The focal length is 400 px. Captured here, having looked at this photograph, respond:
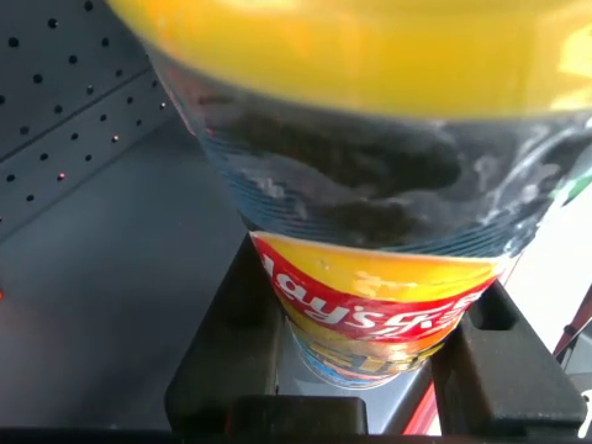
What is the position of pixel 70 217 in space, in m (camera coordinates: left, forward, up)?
(0.166, 0.310, 0.003)

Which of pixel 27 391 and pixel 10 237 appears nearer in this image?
pixel 27 391

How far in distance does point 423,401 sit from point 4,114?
302 millimetres

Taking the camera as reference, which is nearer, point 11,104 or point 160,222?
point 11,104

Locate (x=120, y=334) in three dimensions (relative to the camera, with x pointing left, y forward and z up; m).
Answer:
(0.112, 0.265, -0.072)

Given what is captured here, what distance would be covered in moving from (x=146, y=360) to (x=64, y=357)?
0.162ft

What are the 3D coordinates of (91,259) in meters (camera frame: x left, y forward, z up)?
(0.143, 0.292, -0.026)

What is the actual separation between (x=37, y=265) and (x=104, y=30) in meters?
0.165

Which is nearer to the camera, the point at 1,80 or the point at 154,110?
the point at 1,80

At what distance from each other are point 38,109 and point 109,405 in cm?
18.9

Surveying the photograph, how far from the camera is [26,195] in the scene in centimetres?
29.3

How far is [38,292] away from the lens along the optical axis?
0.912 feet

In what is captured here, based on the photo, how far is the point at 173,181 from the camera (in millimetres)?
330

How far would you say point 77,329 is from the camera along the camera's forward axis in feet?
0.872

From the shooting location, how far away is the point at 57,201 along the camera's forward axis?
12.47 inches

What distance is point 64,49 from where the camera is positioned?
0.850 ft

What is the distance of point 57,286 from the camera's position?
0.922 feet

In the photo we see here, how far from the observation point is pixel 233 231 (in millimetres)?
308

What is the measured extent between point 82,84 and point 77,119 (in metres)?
0.025

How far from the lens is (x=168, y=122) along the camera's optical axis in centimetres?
36.2

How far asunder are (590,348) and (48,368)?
0.489 meters
